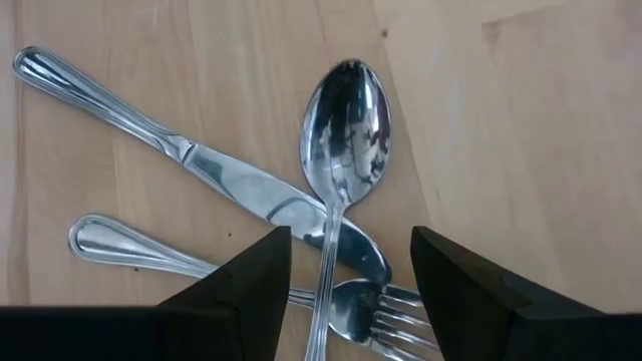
**Which way and how far, horizontally and vertically, to line the fingers up with the fork at 376,300?**
Right: 11mm, down: 36mm

**Which way and how far, horizontally and vertically, to line the fingers up with the spoon at 346,131?**
Left: 1mm, up: 29mm

**Which way and how far, horizontally and vertically, to line the fingers up with the knife at 212,175?**
Left: 61mm, up: 6mm

**how far till the fingertips are even with the knife at 212,175**
44mm

**Camera-to-fork at 376,300 range?**
133mm

**Depth of the spoon at 346,131 from the viewer?**
130mm

